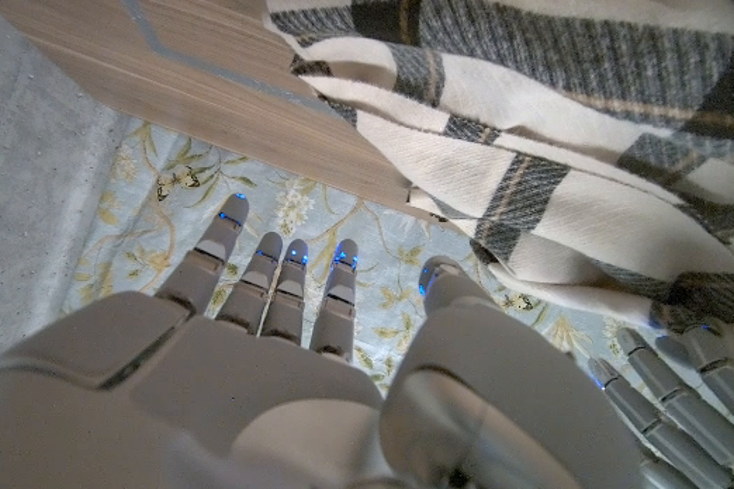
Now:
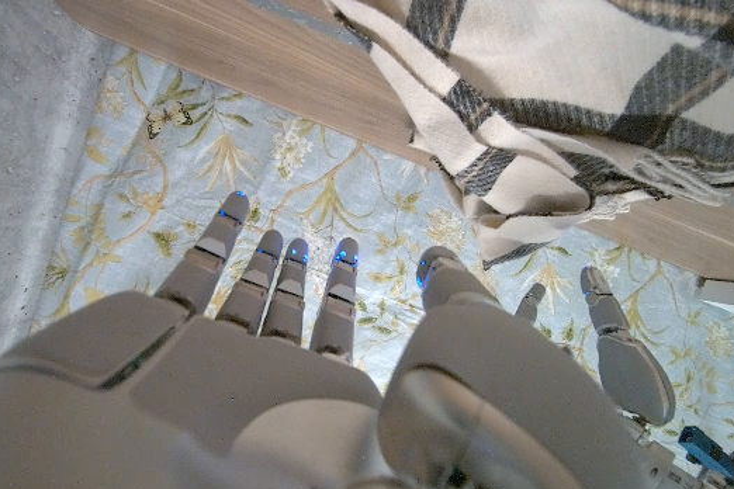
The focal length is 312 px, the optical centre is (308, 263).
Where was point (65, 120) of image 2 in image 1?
[82, 185]
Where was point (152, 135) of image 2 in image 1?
[161, 197]
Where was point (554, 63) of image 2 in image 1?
[534, 142]
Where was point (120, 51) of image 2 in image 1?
[135, 123]
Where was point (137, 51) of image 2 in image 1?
[150, 123]
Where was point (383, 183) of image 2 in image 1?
[385, 237]
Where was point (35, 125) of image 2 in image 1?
[53, 192]
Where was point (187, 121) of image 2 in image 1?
[195, 183]
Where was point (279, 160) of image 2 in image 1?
[281, 218]
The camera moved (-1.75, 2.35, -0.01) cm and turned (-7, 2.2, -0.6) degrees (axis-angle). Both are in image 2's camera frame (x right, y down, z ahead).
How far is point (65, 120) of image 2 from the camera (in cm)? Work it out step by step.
In image 1: (82, 185)
Lens distortion: small, but non-square pixels can throw off triangulation
Estimated depth ~ 54.6 cm
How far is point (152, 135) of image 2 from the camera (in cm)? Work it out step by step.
In image 1: (161, 197)
Lens distortion: small, but non-square pixels can throw off triangulation
Estimated depth ~ 56.6 cm
